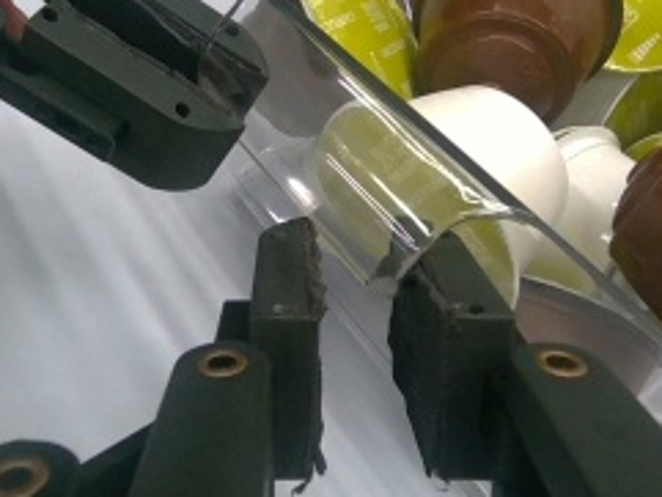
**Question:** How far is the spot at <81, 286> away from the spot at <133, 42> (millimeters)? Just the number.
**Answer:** 108

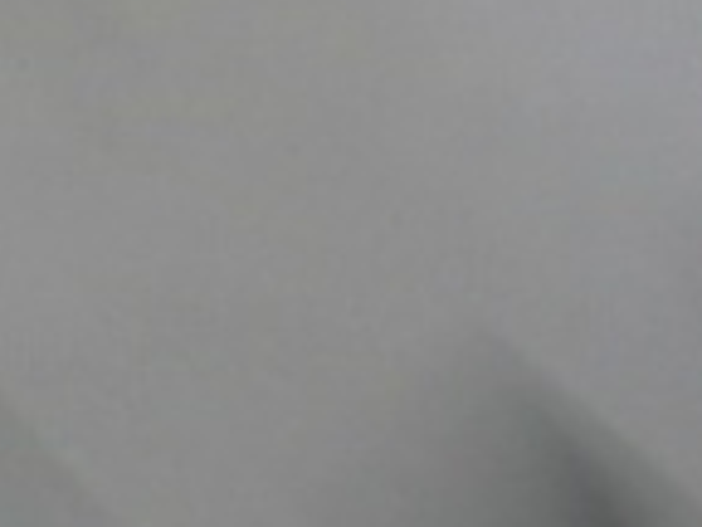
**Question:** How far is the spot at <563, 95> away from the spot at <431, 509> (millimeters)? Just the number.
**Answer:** 54

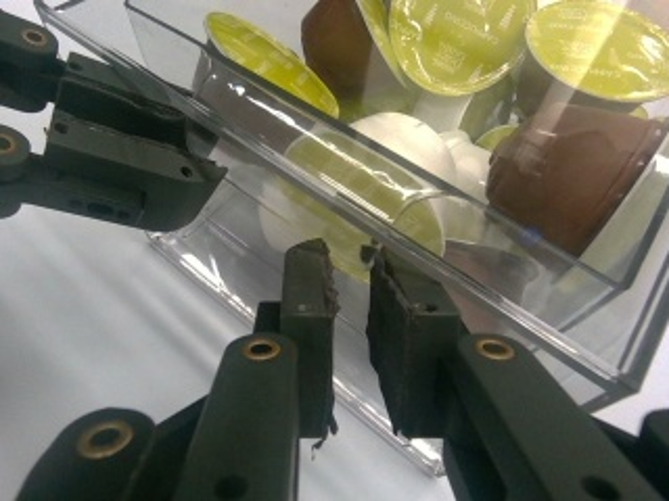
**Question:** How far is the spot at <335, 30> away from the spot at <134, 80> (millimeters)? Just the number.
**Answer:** 88

